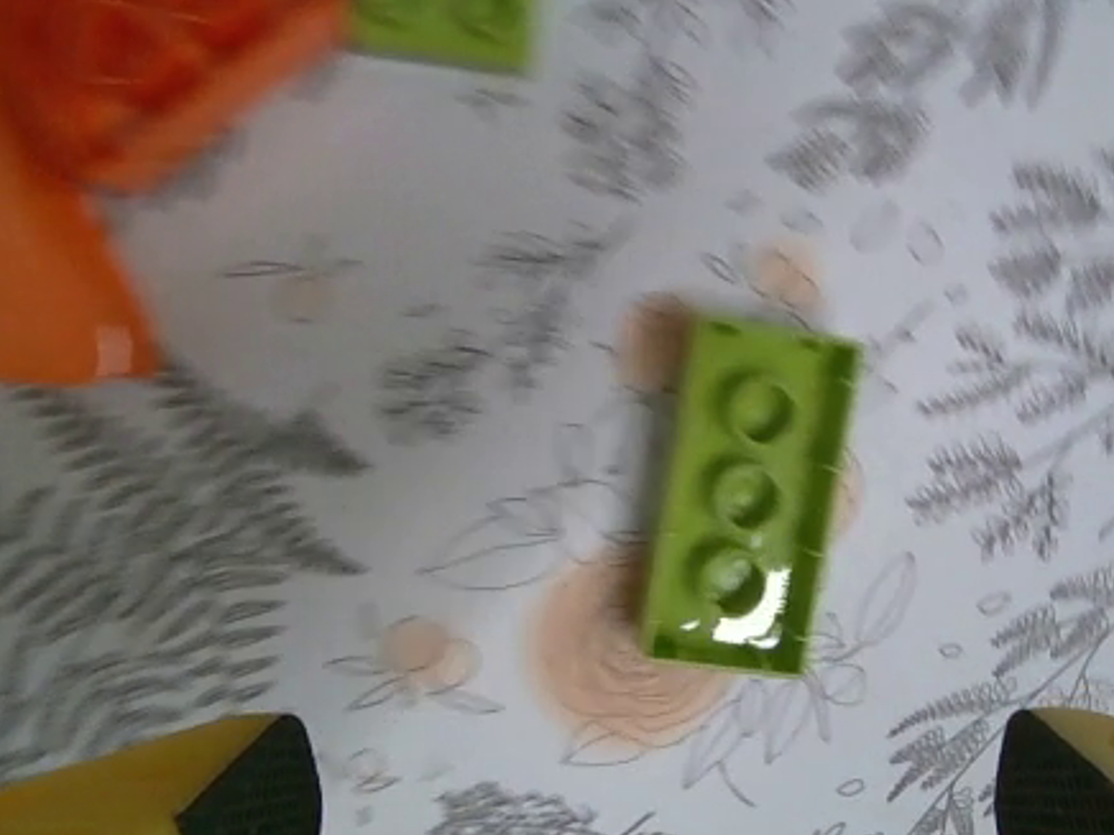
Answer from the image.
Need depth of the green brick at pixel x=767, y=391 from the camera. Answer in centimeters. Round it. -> 18 centimeters
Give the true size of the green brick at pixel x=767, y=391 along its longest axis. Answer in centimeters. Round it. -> 6 centimeters
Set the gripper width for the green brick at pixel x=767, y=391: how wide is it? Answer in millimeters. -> 31 millimeters
